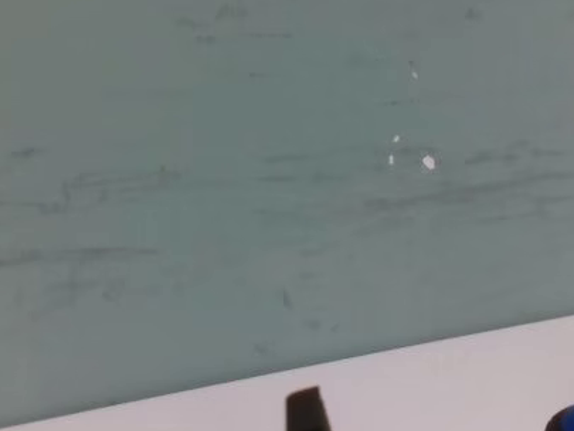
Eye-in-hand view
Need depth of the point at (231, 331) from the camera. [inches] about 21.5in
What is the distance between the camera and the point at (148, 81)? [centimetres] about 50.3cm
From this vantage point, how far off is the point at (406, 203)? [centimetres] about 56.0cm
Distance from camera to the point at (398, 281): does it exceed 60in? no
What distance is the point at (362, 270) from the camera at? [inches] about 22.1in
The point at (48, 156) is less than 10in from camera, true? no
